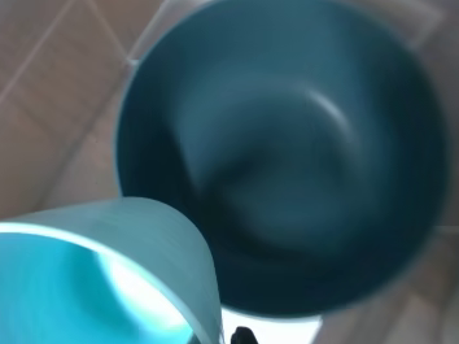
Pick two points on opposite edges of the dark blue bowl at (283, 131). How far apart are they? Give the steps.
Real span ≈ 16.7 cm
Opposite edges: (178, 25), (400, 270)
Span in the image = sqrt((400 - 178)^2 + (270 - 25)^2) = 331 px
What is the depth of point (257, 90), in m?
0.271
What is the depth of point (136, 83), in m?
0.215
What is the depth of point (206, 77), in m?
0.253
